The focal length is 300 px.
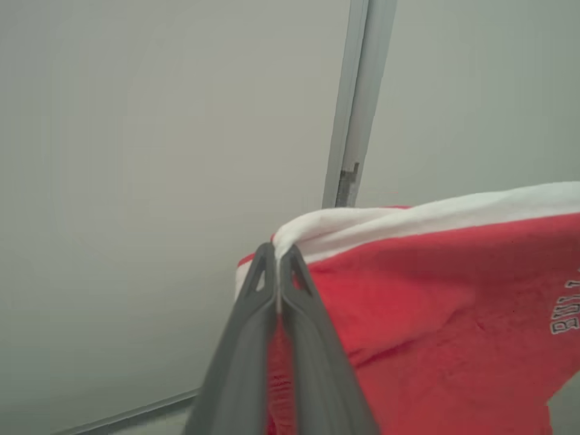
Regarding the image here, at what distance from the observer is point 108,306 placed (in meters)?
0.403

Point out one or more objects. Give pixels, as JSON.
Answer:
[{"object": "garment", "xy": [439, 289]}, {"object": "white band", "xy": [470, 208]}]

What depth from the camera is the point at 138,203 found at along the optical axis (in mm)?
368

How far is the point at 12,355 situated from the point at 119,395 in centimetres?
18.1

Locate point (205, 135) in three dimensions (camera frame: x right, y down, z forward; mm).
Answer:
(-105, -103, 372)

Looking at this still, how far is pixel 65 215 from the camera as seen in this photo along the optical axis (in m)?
0.336

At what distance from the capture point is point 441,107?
52.3 centimetres

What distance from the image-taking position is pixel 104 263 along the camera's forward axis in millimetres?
378

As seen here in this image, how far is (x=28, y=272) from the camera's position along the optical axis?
34.0cm

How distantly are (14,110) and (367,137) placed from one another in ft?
1.469

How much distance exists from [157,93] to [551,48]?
641 millimetres

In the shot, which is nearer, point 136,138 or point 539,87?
point 136,138

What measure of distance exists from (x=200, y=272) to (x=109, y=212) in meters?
0.156

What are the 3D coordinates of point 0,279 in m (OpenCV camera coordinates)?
(-0.342, 0.073, 0.328)

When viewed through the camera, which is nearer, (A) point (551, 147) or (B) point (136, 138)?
(B) point (136, 138)

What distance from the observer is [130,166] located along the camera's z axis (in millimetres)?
348

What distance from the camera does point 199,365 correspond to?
20.89 inches

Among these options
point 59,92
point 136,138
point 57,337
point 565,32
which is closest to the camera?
point 59,92
